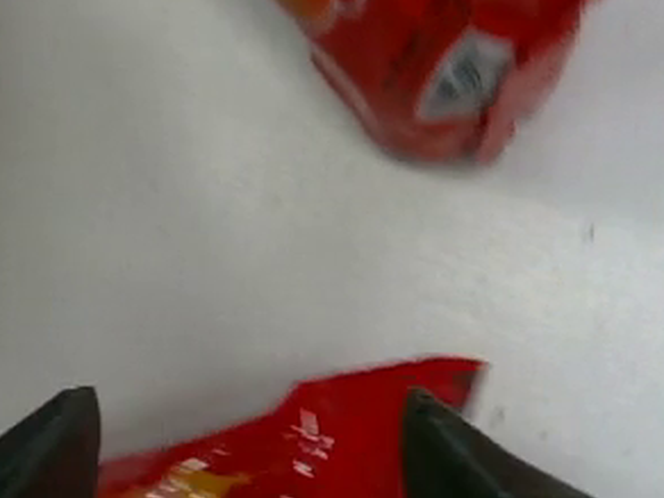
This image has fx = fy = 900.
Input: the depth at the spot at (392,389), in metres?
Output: About 0.262 metres.
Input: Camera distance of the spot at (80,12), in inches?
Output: About 12.7 inches.
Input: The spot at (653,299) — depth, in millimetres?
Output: About 283 millimetres.
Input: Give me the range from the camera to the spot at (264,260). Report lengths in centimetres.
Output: About 30.0 centimetres.
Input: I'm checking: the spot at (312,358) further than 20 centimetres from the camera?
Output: Yes.
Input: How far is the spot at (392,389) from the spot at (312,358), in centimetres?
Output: About 4.0 centimetres.
